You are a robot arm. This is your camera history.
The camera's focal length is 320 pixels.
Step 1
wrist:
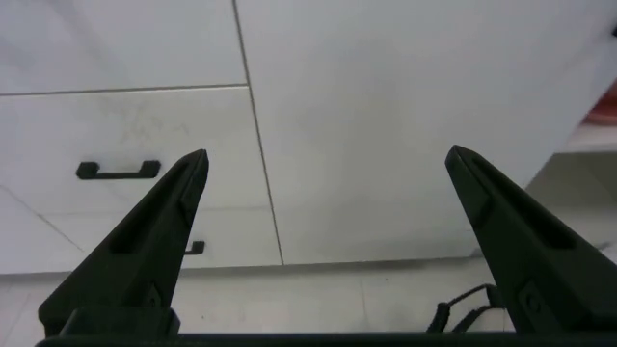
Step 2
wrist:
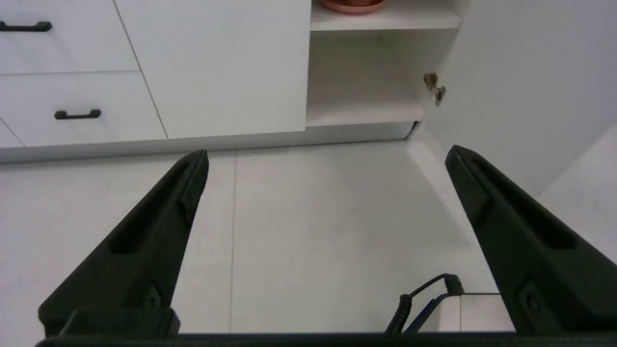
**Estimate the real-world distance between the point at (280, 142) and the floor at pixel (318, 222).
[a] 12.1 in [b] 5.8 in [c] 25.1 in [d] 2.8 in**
a

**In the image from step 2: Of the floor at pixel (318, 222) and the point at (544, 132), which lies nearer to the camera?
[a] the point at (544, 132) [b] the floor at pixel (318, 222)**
a

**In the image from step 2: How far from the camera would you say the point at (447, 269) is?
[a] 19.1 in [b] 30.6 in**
b

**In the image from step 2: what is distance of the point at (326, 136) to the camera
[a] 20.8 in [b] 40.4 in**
b

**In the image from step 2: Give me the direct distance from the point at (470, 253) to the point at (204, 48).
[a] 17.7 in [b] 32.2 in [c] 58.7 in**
b

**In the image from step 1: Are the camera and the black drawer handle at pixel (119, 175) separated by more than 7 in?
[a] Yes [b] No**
a

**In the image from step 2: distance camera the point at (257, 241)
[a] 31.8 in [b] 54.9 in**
a

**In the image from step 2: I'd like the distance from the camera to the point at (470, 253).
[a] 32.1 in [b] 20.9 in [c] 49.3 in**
a

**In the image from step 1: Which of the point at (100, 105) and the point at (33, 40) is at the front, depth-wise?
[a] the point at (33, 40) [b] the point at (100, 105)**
a

